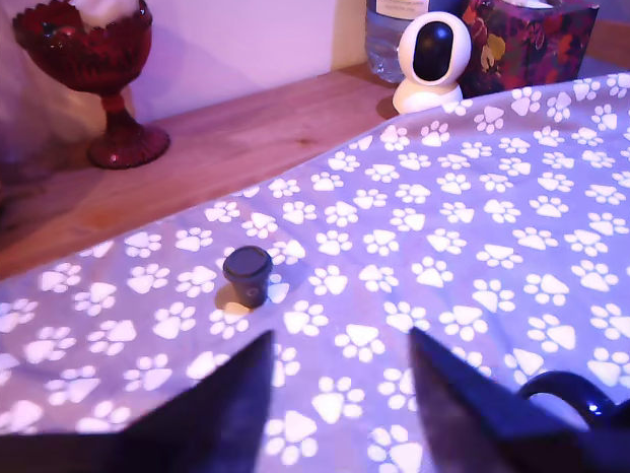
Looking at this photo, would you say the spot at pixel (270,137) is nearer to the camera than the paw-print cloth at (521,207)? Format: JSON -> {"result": false}
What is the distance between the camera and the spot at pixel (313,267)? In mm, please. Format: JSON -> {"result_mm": 381}
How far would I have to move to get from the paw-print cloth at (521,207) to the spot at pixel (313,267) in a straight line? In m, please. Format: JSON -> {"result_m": 0.206}
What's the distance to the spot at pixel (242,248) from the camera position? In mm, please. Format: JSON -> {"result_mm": 342}
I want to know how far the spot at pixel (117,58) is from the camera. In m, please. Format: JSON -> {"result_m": 0.447}
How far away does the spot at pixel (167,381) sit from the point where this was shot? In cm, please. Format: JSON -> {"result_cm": 30.7}
